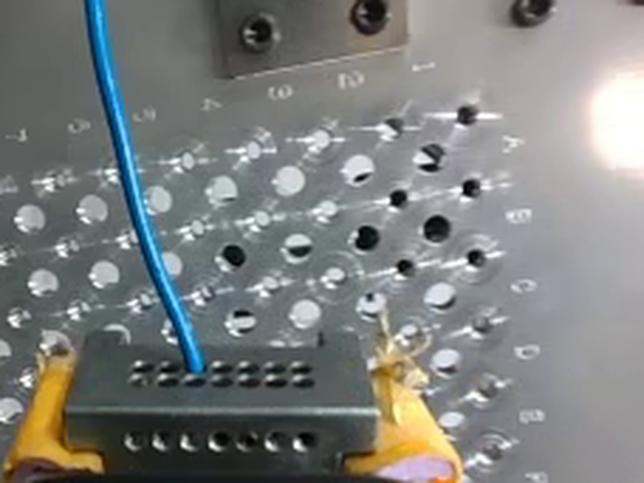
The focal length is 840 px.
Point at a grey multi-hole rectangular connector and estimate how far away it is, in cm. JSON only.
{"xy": [275, 413], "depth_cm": 11.3}
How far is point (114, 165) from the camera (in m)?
0.253
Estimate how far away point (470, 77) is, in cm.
23.3
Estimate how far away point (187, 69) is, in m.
0.242
